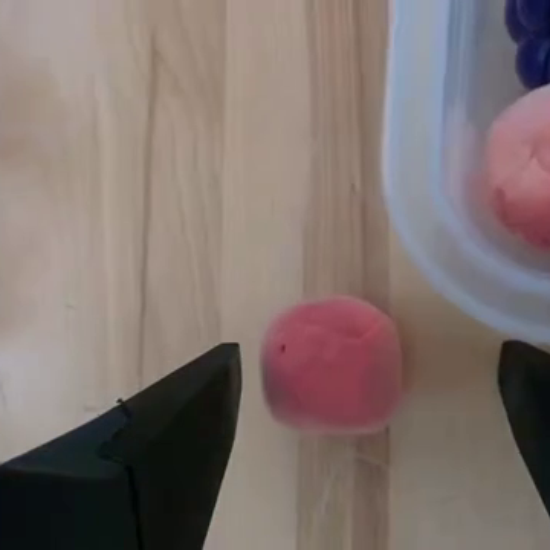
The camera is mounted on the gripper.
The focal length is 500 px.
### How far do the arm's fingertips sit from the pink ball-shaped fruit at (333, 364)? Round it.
Around 0.01 meters.

